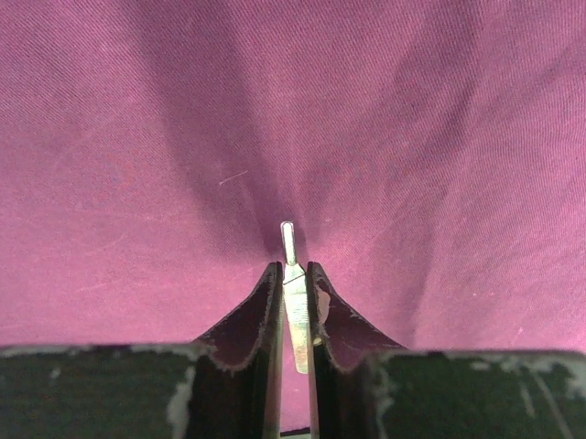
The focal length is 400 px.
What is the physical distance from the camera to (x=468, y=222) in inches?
6.06

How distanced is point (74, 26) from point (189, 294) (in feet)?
0.362

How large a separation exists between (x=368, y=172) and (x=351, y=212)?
0.019 m

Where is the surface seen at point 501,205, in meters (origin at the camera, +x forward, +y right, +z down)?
(0.148, 0.079, -0.005)

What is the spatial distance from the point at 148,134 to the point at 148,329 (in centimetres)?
11.1

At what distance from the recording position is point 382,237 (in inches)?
6.14

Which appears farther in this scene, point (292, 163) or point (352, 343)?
point (292, 163)

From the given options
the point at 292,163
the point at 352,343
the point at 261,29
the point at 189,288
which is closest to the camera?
the point at 352,343

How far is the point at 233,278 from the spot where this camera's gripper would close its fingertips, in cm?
3.1

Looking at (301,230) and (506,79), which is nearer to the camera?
(506,79)

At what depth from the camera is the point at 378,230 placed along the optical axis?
15.3cm

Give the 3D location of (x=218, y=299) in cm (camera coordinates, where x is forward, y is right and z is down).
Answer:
(17.7, -3.3, 3.6)

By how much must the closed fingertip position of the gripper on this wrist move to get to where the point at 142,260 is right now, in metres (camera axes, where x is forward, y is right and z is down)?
(0.005, -0.059, -0.003)

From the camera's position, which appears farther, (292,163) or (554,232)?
(554,232)

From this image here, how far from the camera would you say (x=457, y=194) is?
143 mm

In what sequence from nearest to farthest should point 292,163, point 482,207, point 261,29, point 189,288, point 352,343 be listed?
point 352,343 < point 261,29 < point 292,163 < point 482,207 < point 189,288

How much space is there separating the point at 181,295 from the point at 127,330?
3.9cm

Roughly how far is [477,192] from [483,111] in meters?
0.035

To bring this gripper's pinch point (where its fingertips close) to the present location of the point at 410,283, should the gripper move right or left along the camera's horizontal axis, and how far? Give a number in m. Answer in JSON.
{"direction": "right", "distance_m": 0.053}

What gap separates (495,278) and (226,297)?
125mm

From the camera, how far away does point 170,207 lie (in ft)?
0.449

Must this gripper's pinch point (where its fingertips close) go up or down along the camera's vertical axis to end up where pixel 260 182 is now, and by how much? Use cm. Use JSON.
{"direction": "up", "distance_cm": 3.1}

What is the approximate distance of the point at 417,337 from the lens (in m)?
0.216

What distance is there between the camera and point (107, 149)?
0.119m

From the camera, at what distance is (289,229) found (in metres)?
0.142

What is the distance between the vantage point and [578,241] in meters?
0.168

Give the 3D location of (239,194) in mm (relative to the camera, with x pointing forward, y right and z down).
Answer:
(135, -18, -9)
